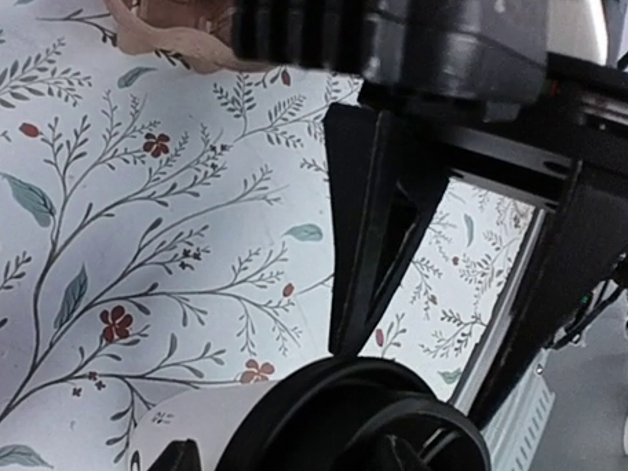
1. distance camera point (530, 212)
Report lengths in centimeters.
45.0 cm
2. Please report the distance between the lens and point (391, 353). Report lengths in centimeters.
27.9 cm
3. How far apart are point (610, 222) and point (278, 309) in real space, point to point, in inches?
6.8 in
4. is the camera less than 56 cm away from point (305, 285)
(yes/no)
yes
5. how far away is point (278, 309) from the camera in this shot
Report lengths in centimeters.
23.8 cm
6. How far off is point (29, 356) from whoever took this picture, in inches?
6.2 in
